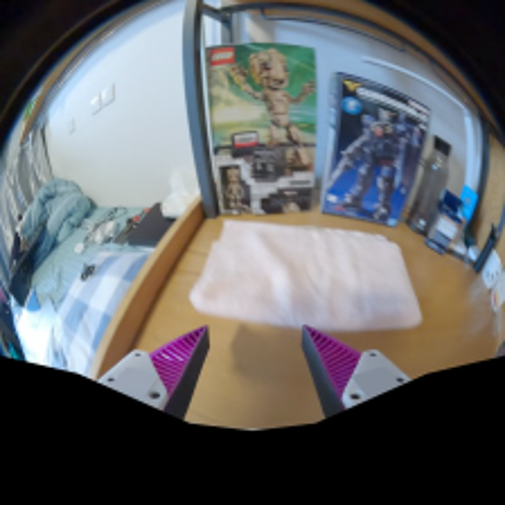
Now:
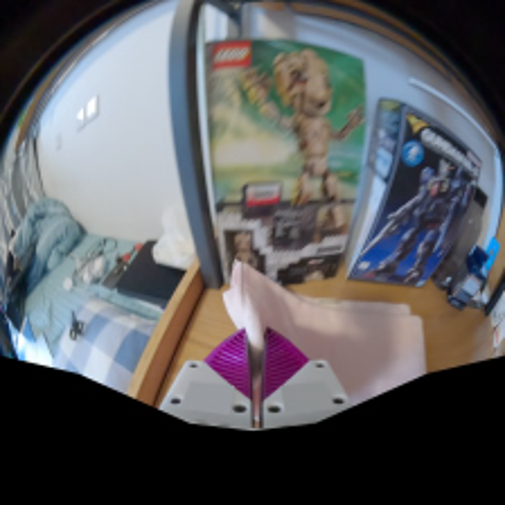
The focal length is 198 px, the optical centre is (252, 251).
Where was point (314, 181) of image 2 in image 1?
[280, 130]
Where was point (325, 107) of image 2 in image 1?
[284, 83]
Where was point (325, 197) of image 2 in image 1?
[290, 141]
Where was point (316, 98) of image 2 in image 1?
[277, 78]
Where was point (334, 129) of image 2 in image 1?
[291, 96]
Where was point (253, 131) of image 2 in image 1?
[237, 101]
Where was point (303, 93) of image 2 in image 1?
[268, 76]
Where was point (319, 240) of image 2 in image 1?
[289, 174]
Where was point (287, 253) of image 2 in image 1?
[266, 184]
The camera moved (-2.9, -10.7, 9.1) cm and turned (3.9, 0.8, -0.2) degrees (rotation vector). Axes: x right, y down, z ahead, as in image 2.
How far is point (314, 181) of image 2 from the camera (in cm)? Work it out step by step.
Same point in image 1: (280, 130)
Lens distortion: too large to triangulate
Estimated depth: about 22.3 cm
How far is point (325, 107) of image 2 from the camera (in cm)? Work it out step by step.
Same point in image 1: (284, 83)
Lens distortion: too large to triangulate
Estimated depth: about 16.5 cm
